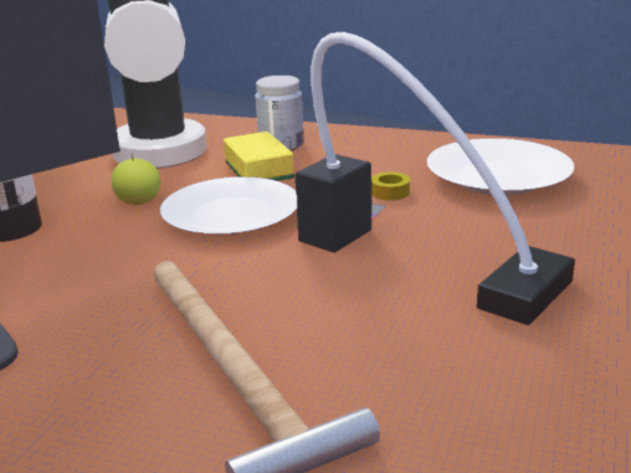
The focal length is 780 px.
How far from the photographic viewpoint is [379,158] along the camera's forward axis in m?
1.12

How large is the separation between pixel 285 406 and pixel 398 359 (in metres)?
0.13

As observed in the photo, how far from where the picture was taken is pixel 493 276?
28.98 inches

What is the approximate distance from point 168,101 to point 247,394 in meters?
0.61

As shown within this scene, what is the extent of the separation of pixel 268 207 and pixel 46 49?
13.87 inches

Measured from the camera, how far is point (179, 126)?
113.6 centimetres

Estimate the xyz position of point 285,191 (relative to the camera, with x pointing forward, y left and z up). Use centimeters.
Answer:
(97.9, 3.8, 5.6)

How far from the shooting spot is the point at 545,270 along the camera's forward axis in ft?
2.44

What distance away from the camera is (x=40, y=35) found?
68.2 centimetres

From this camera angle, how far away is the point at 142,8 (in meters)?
1.02

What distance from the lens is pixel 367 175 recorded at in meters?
0.86

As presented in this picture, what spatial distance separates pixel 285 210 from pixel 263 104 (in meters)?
0.25

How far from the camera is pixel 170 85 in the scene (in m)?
1.10

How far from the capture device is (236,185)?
1.01 metres

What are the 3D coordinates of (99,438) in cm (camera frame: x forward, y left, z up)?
(59.2, 16.4, -15.4)

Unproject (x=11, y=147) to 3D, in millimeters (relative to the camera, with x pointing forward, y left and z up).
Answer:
(699, 273, 80)

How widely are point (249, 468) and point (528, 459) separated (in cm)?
19.9
